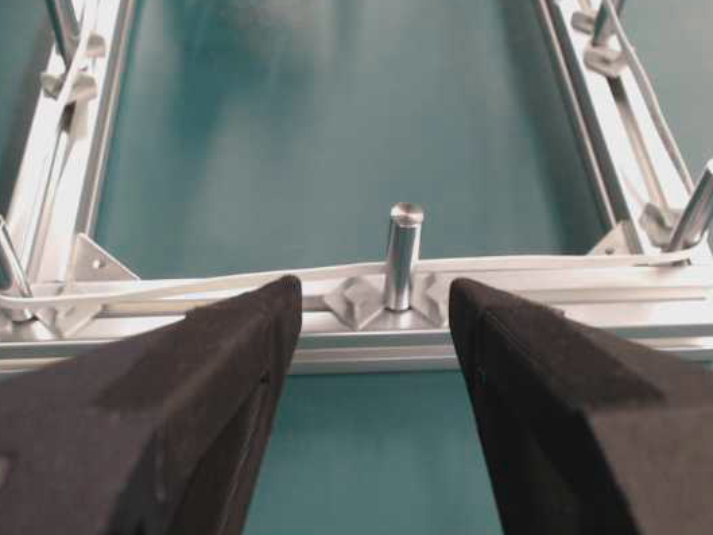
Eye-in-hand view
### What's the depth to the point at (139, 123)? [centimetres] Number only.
45.2

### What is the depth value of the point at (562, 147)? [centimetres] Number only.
45.1

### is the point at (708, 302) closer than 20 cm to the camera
no

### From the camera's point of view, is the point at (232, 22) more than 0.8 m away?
no

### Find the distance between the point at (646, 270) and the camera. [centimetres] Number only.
35.9

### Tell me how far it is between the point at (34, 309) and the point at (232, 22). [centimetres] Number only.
24.7

